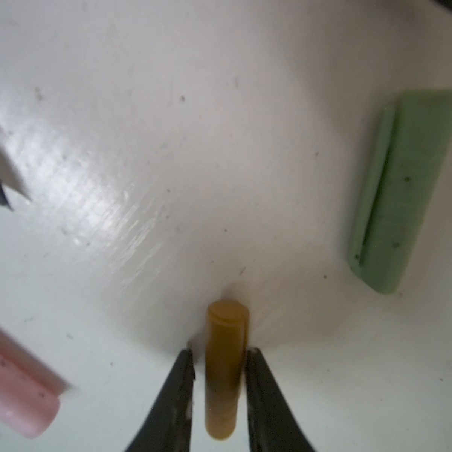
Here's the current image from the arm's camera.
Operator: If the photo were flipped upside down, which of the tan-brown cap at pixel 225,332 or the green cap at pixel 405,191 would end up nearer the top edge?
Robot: The tan-brown cap.
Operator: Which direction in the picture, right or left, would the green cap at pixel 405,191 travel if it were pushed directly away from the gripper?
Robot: Right.
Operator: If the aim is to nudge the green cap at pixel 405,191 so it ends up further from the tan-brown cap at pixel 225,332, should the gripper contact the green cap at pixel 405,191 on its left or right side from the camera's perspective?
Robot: Left.
